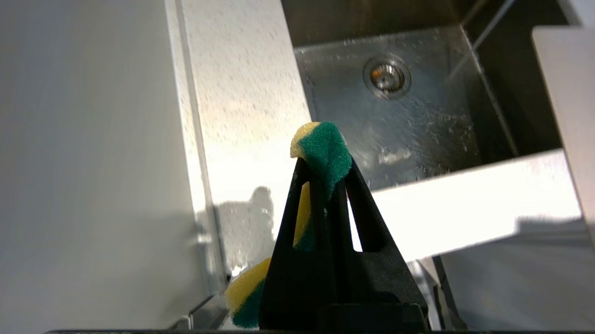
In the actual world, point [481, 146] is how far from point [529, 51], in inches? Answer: 8.4
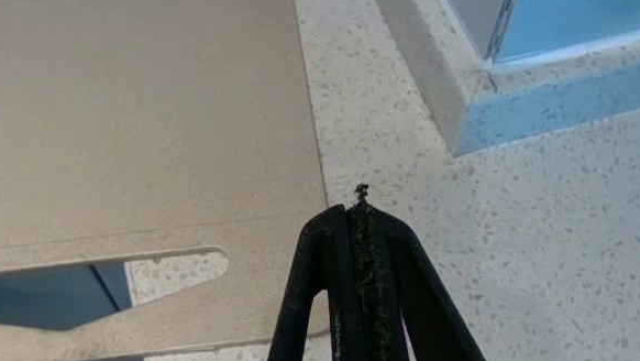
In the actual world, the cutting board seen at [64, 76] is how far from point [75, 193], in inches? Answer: 2.6
